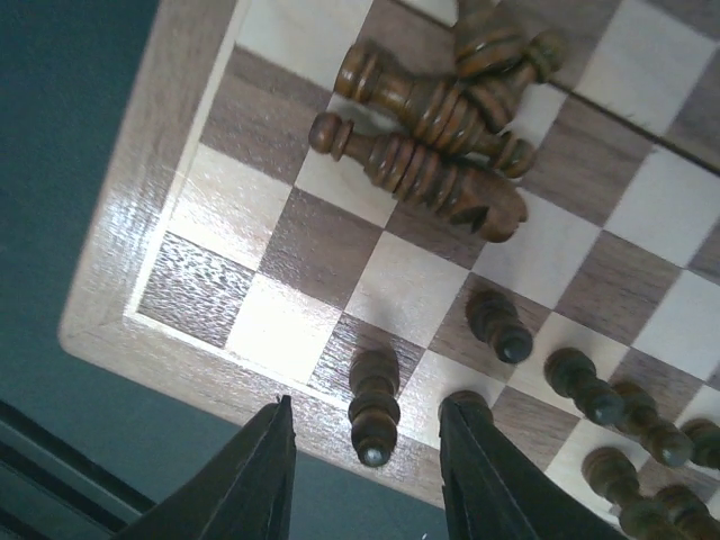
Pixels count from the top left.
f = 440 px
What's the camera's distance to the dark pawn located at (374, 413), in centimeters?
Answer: Roughly 11.7 centimeters from the viewpoint.
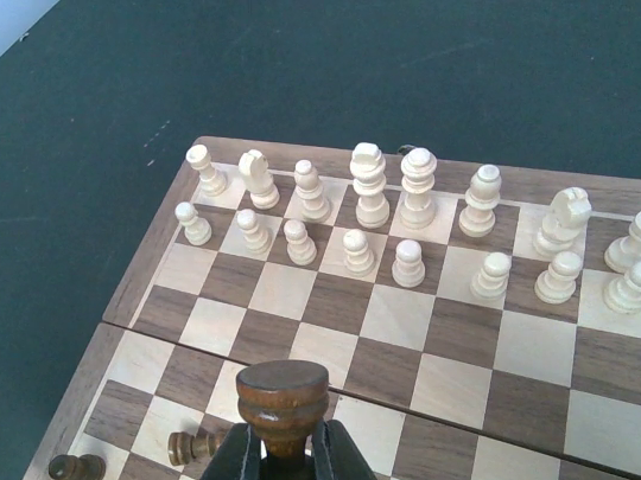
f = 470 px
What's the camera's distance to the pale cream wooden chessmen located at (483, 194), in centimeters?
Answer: Roughly 21.1 centimeters from the viewpoint.
